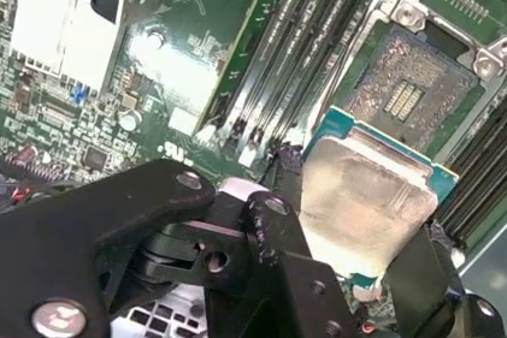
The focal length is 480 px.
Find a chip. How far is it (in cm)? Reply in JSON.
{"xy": [369, 199], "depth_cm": 14.5}
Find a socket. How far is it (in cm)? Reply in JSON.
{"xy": [414, 84], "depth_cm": 23.7}
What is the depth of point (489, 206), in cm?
27.6
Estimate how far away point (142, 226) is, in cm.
8.6
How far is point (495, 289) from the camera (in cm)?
26.4
